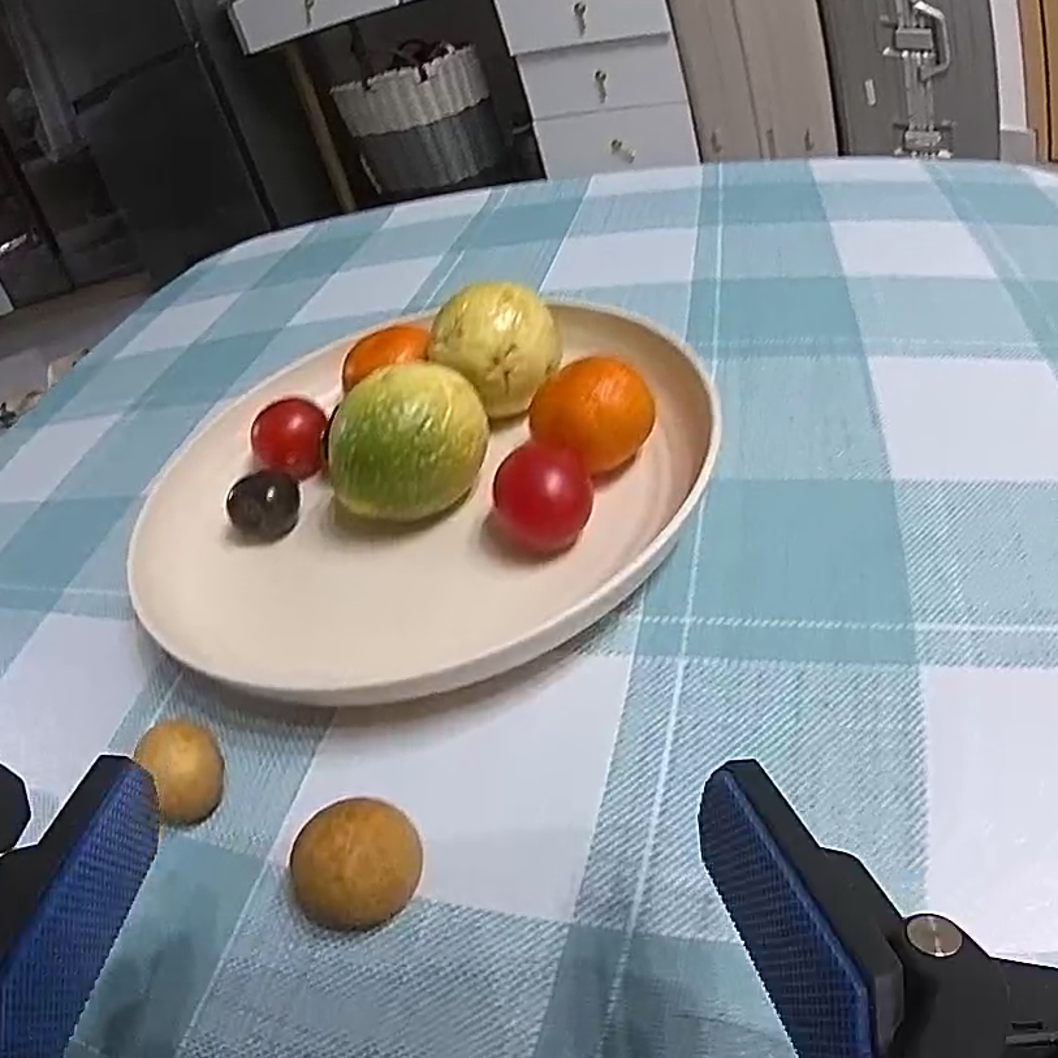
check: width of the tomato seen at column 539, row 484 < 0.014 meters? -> No.
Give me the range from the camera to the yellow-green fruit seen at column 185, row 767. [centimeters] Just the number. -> 20.1
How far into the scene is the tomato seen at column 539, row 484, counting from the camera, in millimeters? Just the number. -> 229
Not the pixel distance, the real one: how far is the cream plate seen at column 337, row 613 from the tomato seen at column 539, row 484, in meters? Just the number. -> 0.075
